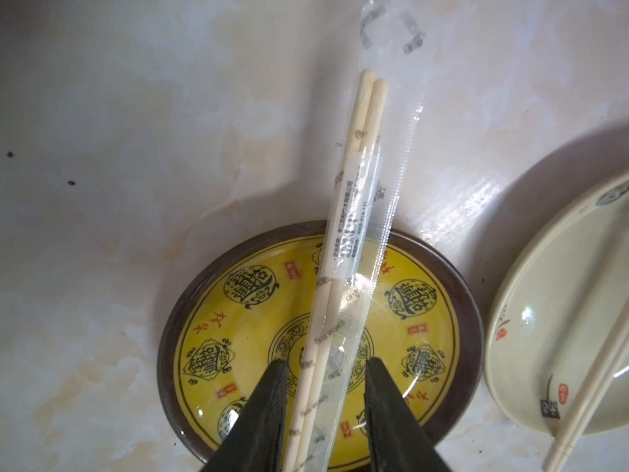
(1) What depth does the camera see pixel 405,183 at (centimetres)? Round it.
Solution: about 11 cm
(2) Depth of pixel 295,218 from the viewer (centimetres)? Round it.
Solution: about 12 cm
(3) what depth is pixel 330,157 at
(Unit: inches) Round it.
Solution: about 4 in
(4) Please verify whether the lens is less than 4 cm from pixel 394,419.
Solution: no
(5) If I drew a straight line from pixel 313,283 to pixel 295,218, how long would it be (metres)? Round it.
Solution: about 0.03 m
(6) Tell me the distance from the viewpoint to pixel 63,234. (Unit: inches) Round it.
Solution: about 4 in
